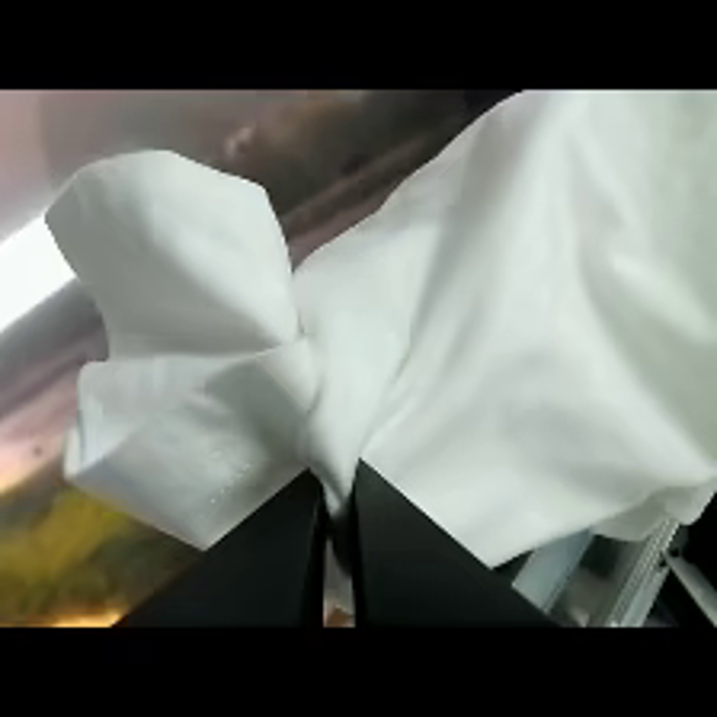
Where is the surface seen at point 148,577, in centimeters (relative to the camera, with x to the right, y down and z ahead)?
(-10.5, 11.7, 43.5)

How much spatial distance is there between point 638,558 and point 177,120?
516 millimetres

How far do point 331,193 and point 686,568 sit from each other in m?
0.46

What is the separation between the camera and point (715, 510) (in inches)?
26.95

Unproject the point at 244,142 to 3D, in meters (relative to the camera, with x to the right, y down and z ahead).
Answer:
(-0.058, -0.148, 0.498)

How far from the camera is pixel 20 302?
420mm

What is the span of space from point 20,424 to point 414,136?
351 mm

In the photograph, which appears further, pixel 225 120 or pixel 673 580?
pixel 673 580

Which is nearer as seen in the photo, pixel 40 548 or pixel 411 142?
pixel 40 548

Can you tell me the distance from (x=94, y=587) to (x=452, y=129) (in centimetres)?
42.3

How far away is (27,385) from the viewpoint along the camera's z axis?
16.49 inches

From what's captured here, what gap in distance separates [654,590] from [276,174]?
471mm

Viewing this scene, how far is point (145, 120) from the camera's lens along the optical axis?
460 mm

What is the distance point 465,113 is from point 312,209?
0.586 ft

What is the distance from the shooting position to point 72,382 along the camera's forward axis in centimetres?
43.0

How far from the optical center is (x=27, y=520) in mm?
409

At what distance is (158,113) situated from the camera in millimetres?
464

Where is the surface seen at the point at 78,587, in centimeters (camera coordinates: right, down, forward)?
(-13.8, 11.7, 41.5)

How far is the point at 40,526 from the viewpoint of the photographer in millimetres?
411

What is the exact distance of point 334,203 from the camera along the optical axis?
1.749ft
